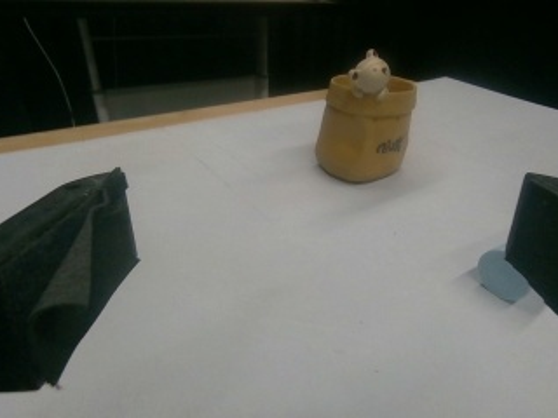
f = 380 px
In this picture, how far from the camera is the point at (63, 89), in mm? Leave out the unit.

1476

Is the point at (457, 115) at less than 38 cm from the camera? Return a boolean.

false

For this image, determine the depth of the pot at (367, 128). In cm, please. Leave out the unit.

30.1

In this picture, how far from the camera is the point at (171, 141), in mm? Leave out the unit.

397

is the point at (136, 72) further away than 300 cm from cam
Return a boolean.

false

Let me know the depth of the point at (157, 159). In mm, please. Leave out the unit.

360

